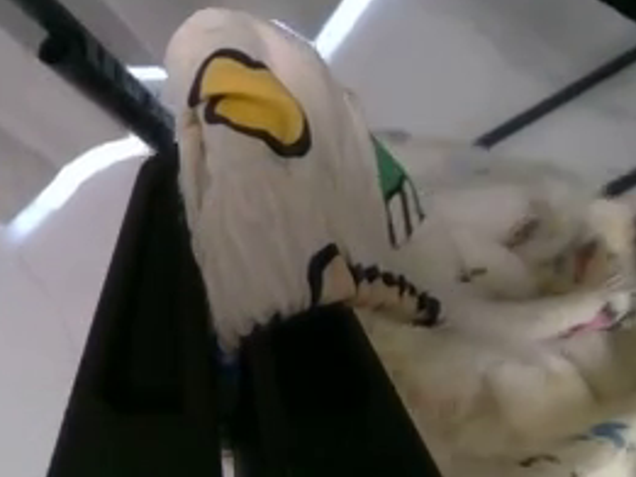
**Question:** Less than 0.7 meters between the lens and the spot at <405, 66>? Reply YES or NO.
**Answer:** NO

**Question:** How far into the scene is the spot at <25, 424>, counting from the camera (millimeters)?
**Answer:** About 1190 millimeters from the camera.

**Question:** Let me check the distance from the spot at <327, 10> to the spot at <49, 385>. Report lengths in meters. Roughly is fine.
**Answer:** My estimate is 0.73 meters.

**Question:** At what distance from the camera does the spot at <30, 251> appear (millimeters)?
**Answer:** I'd say 1264 millimeters.

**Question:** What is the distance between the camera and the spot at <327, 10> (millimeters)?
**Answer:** Maybe 1244 millimeters.

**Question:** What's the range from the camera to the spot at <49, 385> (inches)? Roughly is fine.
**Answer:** Depth: 47 inches.

